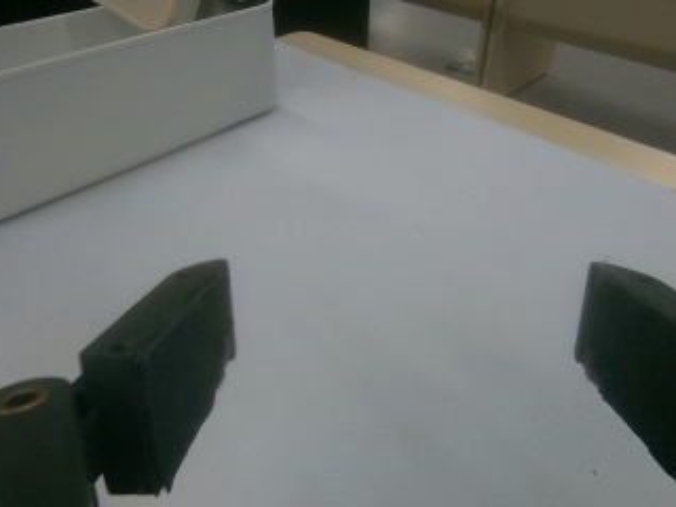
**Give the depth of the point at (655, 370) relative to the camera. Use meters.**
The depth is 0.073 meters.

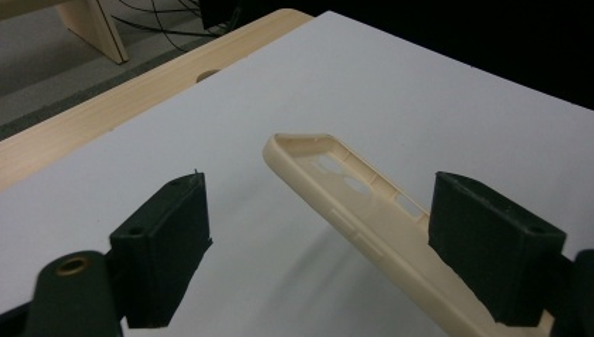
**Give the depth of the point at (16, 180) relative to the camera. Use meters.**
The depth is 0.305 meters.

